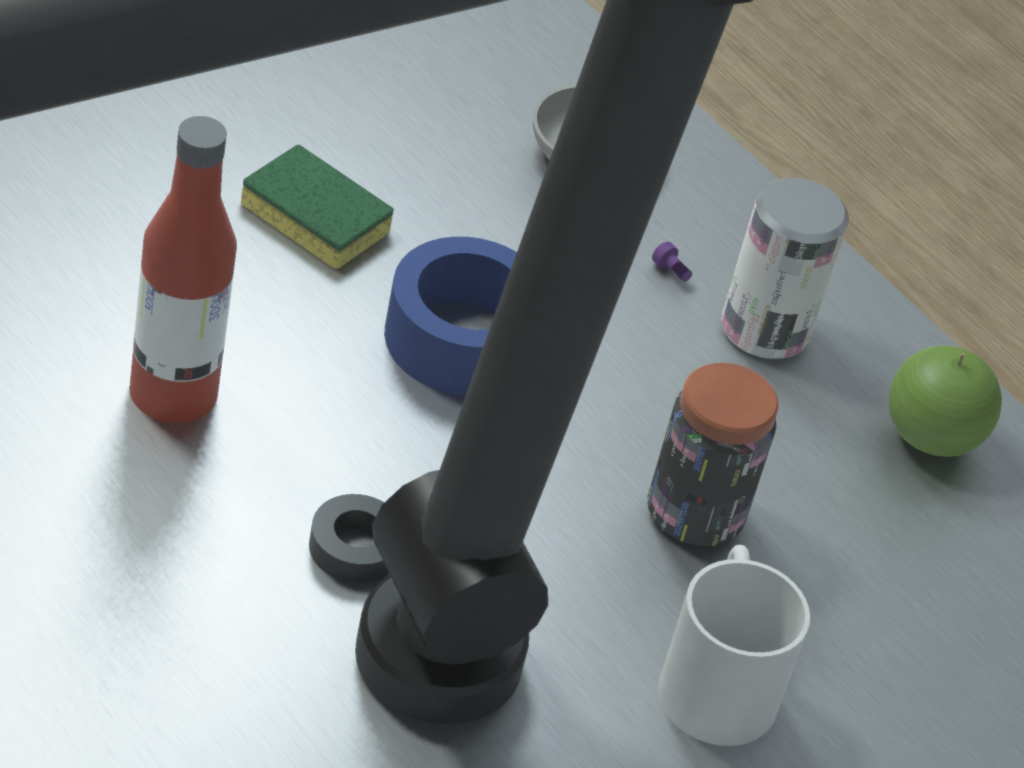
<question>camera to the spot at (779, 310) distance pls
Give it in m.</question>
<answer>2.01 m, roughly.</answer>
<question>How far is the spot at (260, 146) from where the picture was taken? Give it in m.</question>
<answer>Looks like 2.12 m.</answer>
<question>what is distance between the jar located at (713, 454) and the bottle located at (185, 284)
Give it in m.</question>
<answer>It's about 0.35 m.</answer>
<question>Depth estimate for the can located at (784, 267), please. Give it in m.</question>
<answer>Depth: 1.98 m.</answer>
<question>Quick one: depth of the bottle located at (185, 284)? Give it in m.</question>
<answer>Depth: 1.82 m.</answer>
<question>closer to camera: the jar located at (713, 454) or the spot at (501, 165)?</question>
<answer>It's the jar located at (713, 454).</answer>
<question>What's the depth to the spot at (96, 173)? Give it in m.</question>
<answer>Estimated at 2.07 m.</answer>
